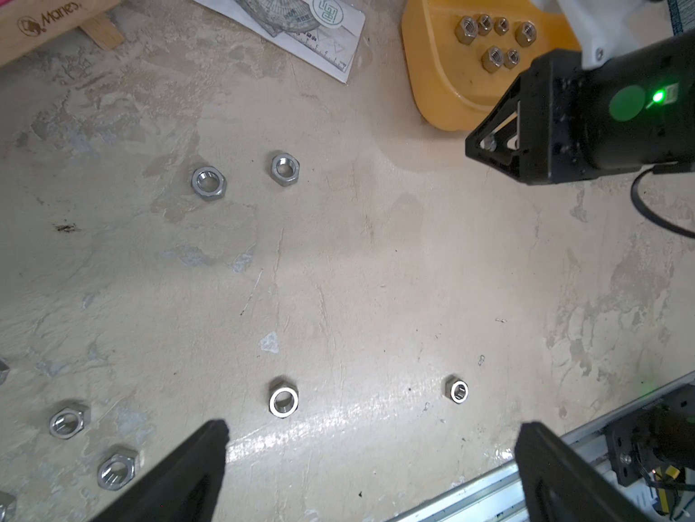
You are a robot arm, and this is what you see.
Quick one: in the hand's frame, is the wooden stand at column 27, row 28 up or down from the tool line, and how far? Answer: Move the gripper 124 mm up.
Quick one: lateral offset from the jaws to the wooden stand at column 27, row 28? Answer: 209 mm to the left or so.
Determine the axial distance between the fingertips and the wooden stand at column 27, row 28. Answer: About 158 mm, forward only.
